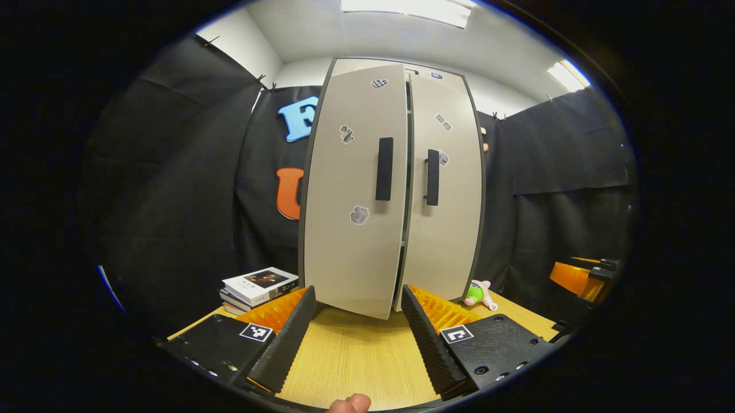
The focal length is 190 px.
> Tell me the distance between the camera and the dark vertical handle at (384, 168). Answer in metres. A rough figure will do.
0.35 metres.
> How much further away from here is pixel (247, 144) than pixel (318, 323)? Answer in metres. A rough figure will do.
0.39 metres.
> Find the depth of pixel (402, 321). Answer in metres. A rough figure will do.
0.47 metres.
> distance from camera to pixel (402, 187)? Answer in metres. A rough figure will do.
0.35 metres.
